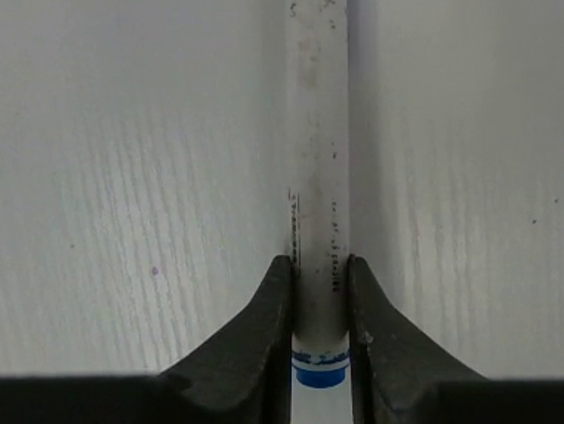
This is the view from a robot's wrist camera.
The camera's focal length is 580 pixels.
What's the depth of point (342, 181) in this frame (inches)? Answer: 5 inches
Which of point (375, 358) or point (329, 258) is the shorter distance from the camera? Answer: point (375, 358)
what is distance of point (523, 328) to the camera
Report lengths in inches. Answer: 6 inches
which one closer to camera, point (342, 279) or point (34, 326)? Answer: point (342, 279)
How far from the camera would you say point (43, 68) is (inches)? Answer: 6 inches
